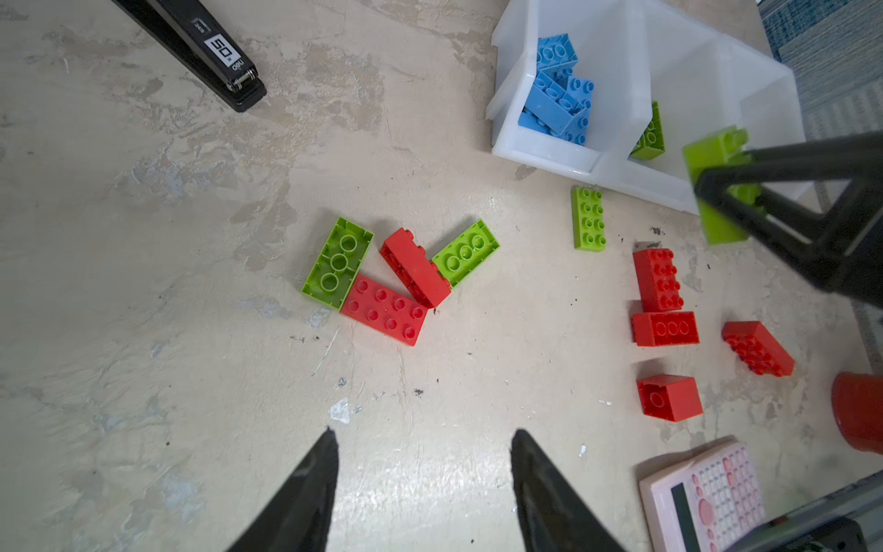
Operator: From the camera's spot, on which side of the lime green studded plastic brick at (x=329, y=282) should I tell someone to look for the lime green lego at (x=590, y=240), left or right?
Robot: right
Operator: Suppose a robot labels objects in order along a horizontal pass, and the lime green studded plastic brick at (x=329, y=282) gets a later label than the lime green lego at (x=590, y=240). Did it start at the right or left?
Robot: right
